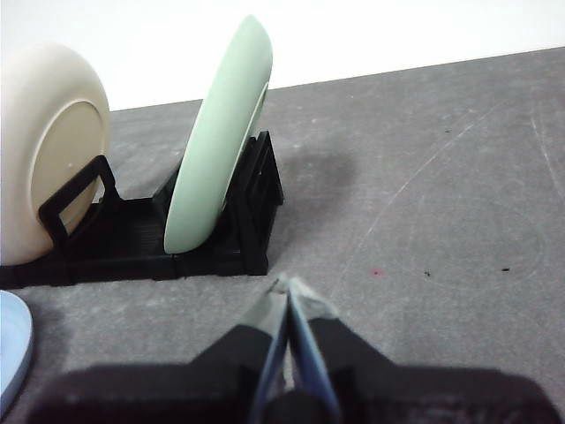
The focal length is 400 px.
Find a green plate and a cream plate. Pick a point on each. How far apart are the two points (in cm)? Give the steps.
Green plate: pixel (222, 142), depth: about 24.3 cm
Cream plate: pixel (48, 146), depth: about 31.4 cm
Offset across the image: about 14.8 cm
Depth offset = 31.4 - 24.3 = 7.1 cm
Distance = sqrt(offset across the image^2 + depth offset^2) = sqrt(14.8^2 + 7.1^2) = 16.4 cm
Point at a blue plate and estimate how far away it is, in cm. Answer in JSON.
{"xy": [11, 349], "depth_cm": 29.3}
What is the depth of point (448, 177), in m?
0.397
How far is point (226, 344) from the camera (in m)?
0.086
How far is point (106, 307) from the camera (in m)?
0.329
